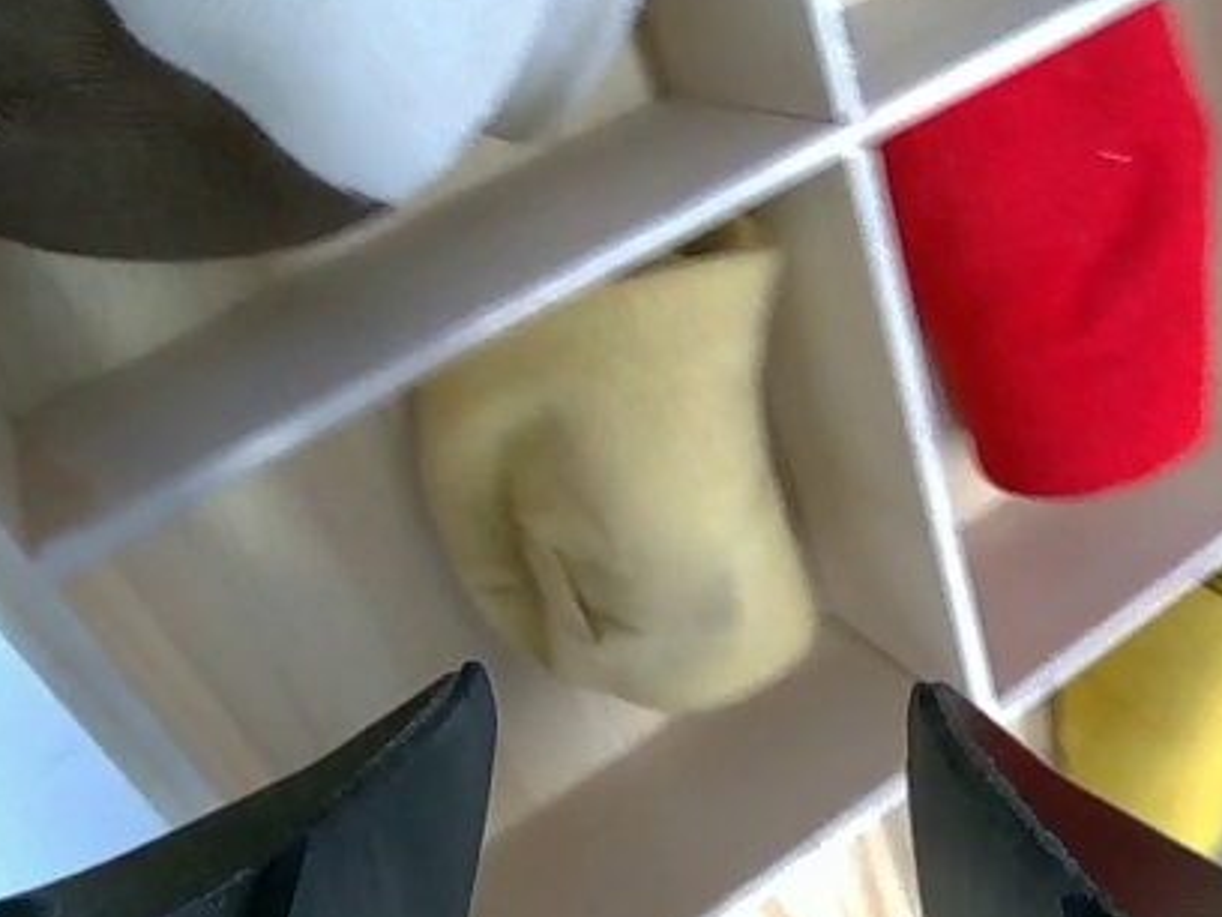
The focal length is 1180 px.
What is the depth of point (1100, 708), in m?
0.261
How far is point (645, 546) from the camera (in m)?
0.174
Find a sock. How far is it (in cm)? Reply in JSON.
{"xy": [1052, 196], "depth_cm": 18.4}
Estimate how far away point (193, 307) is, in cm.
15.7
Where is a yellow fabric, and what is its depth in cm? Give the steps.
Pixel: (600, 477)
Edges: (427, 495), (766, 460)
Span in pixels = √((766 - 427)² + (495 - 460)²) = 341 px
Physical span ≈ 5.1 cm
Distance from the camera = focal length × physical span / span in pixels = 1180 × 5.1 / 341 = 17.6 cm
